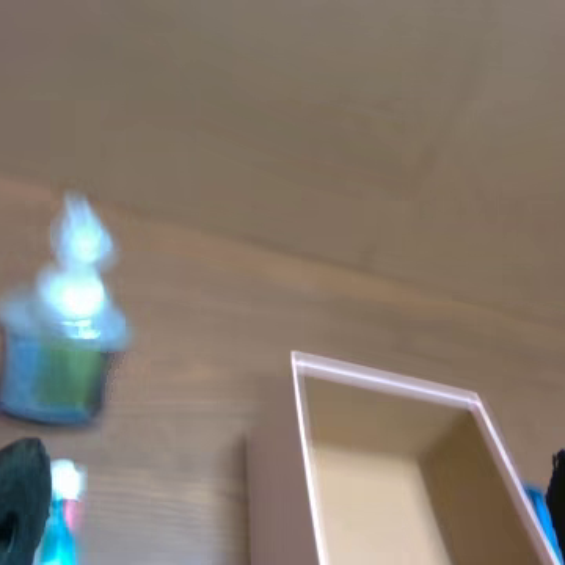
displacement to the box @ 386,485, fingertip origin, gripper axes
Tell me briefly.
You'd move 7.7 centimetres right, 30.3 centimetres down and 27.0 centimetres forward.

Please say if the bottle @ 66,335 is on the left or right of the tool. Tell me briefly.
Looks like left.

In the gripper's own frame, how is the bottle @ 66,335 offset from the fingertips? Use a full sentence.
It's 15.2 centimetres left, 10.1 centimetres down and 20.8 centimetres forward in the gripper's frame.

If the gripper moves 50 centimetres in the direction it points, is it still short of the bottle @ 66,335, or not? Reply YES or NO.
NO.

